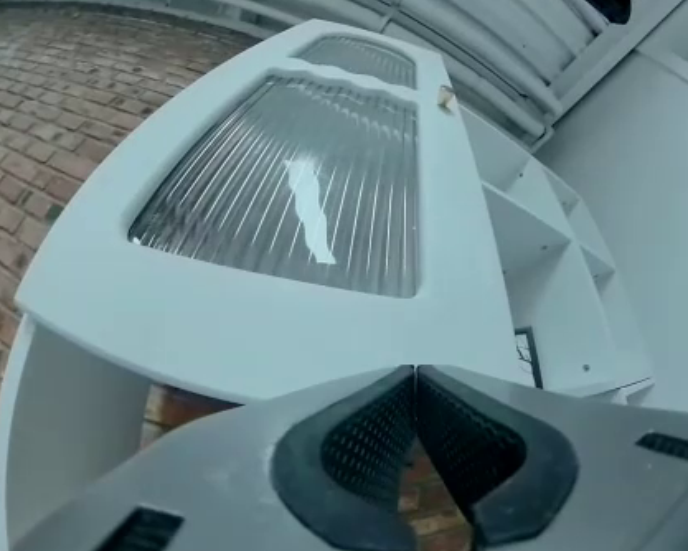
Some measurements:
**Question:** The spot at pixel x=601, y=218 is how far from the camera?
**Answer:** 73.4 centimeters

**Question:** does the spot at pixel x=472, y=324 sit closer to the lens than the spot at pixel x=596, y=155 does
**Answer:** Yes

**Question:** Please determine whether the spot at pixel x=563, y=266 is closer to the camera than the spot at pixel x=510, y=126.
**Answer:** Yes

